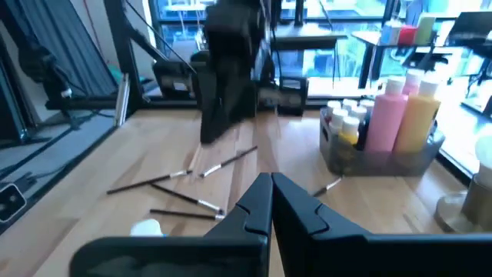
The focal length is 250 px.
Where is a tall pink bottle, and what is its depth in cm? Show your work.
Position in the image: (390, 103)
Edges: (378, 151), (396, 78)
Size in the image = √((396 − 378)² + (151 − 78)²) = 75 px
Physical size ≈ 12.7 cm
Distance from the camera = focal length × physical size ÷ size in the image = 250 × 12.7 ÷ 75 = 42.3 cm
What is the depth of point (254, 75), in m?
0.28
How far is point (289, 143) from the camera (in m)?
0.56
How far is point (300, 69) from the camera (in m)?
3.31
